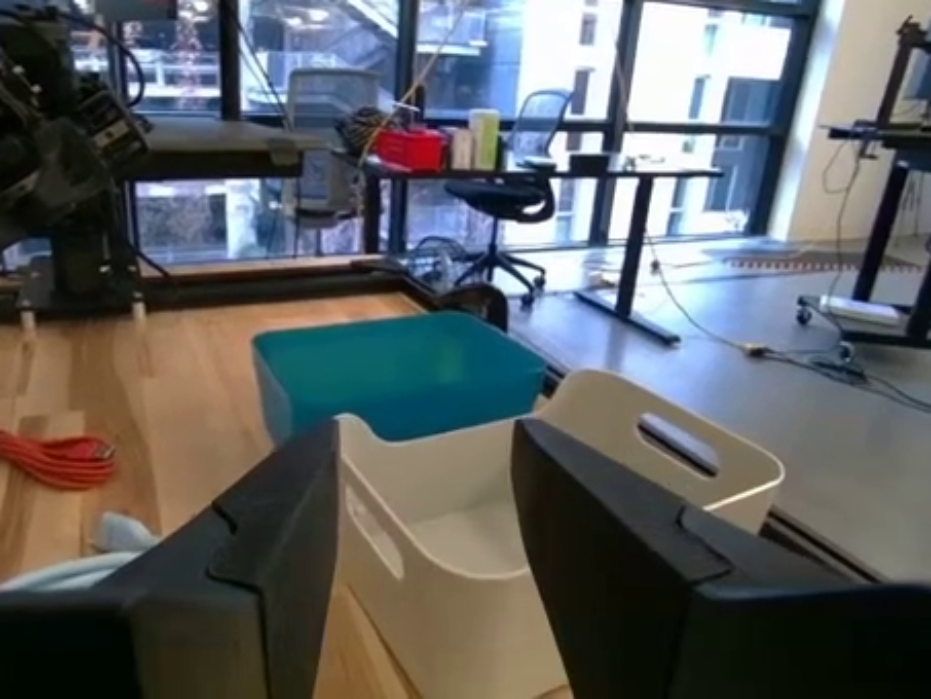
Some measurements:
Q1. how much left or right till im lined up with the teal bin near x=457, y=356
Measure in meters. Use a full sentence.
A1. The lateral shift required before the jaws line up with the teal bin near x=457, y=356 is 0.056 m right.

Q2. Is the white bin near x=434, y=564 less than 0.07 m from where the fingers end? Reply YES or NO.
A2. NO

Q3. if the hand moves 0.7 m straight ahead, does it still fall short of the teal bin near x=457, y=356
Reply YES or NO.
A3. NO

